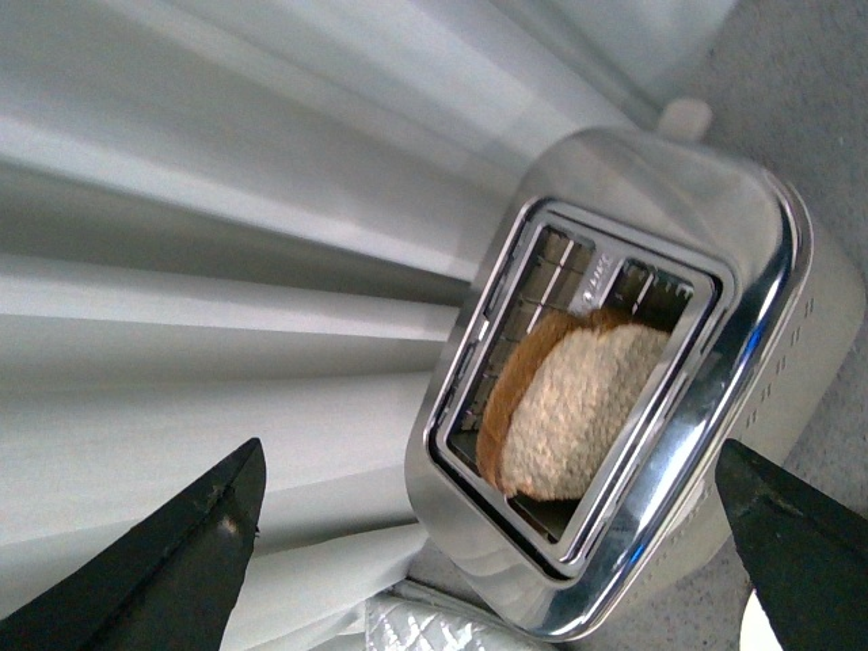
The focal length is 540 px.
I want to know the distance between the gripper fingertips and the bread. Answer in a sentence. From the end effector fingertips to the bread it is 15.3 centimeters.
